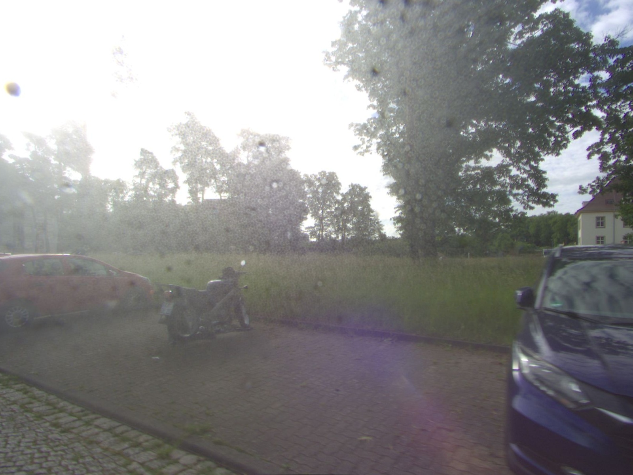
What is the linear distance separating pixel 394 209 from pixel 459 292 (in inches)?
914

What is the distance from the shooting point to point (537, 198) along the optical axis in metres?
26.4

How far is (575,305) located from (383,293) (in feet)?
14.7

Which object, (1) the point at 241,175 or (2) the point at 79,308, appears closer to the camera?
(2) the point at 79,308

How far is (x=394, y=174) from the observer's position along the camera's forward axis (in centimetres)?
2909

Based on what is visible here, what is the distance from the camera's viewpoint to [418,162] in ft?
71.4

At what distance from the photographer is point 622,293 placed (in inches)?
173

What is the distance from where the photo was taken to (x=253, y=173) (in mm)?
56081

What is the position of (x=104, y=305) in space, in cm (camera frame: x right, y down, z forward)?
(-495, 152, 892)

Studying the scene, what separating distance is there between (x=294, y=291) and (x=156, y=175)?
248ft

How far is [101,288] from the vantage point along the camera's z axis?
8.83 metres

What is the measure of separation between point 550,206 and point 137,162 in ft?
247

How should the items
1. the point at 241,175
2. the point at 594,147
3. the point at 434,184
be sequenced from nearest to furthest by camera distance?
the point at 434,184 → the point at 594,147 → the point at 241,175

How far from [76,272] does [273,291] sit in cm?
458

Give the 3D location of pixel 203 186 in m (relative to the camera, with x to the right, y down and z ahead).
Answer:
(-15.86, -6.84, 54.29)

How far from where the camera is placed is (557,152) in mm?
26753

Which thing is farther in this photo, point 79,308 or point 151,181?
point 151,181

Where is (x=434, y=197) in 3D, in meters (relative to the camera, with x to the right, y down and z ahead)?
(6.48, -2.09, 21.56)

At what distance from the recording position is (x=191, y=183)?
58569mm

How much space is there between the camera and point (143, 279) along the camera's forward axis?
997 cm

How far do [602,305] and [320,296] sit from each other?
17.8 feet

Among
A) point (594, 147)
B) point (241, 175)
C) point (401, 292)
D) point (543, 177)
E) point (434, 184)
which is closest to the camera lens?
point (401, 292)
